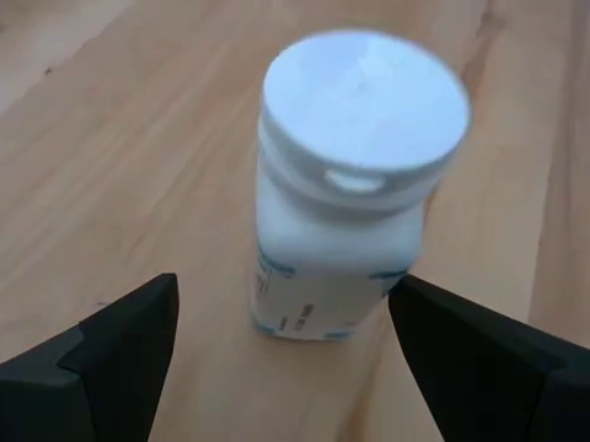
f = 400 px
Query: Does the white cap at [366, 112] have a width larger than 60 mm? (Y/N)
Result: N
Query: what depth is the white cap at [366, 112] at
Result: ~6.7 cm
